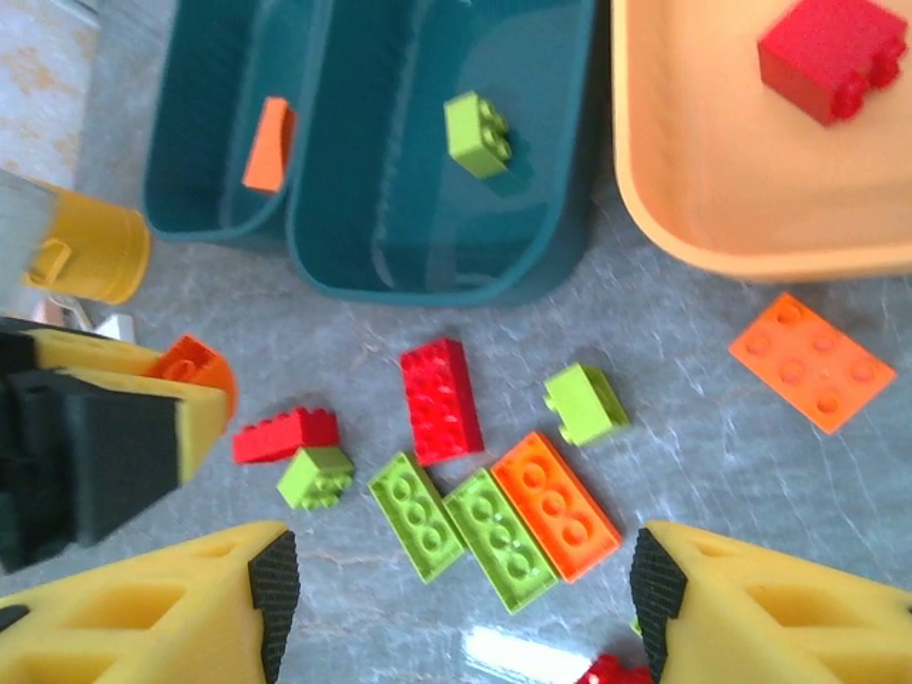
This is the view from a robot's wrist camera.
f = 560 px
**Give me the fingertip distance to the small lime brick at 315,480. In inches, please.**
approx. 10 inches

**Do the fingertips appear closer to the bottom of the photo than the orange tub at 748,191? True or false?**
true

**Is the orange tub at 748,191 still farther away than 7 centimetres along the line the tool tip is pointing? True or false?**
true

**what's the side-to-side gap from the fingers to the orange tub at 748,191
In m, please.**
right by 0.13 metres

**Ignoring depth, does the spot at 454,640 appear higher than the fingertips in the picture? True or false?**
false

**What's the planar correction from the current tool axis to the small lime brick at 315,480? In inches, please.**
left by 3 inches, then down by 6 inches

